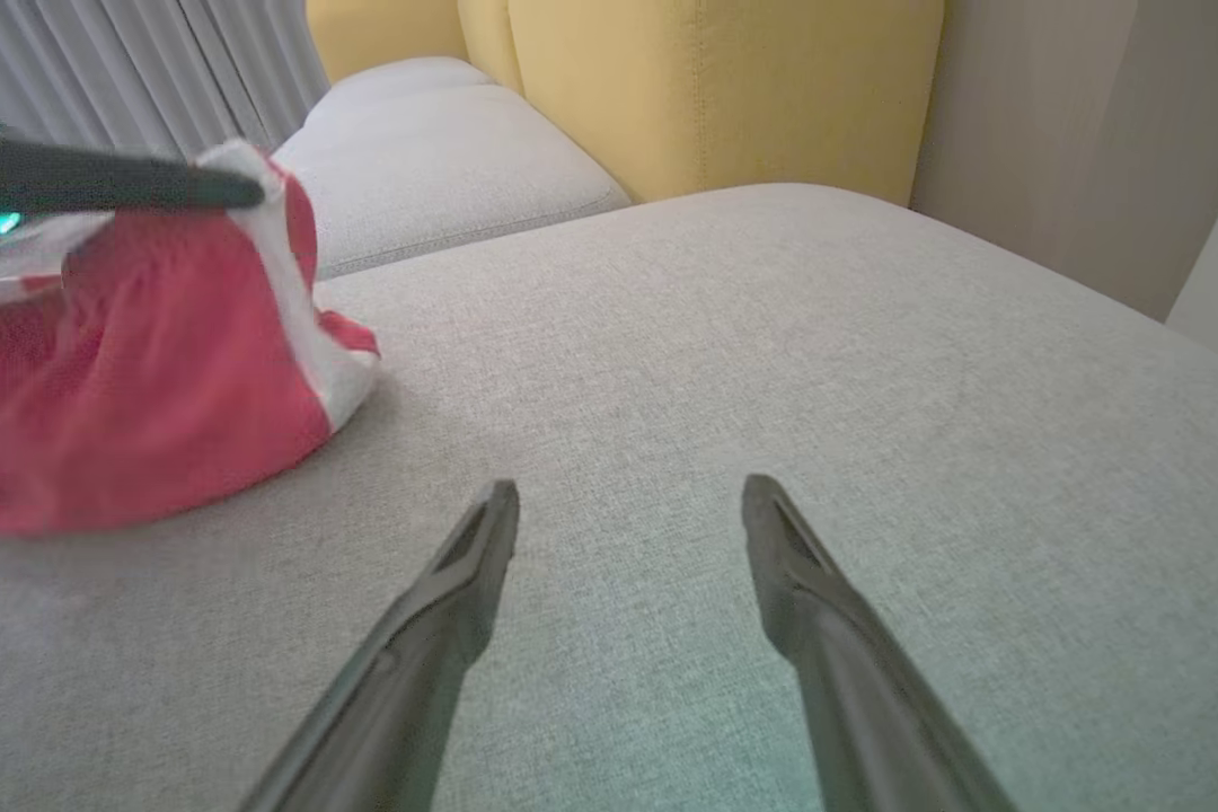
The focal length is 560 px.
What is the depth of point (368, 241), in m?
0.580
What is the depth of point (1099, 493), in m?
0.189
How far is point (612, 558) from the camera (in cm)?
18.6
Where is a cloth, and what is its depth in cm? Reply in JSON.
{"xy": [148, 372], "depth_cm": 18.1}
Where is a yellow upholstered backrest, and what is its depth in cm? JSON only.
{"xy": [711, 90], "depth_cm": 55.0}
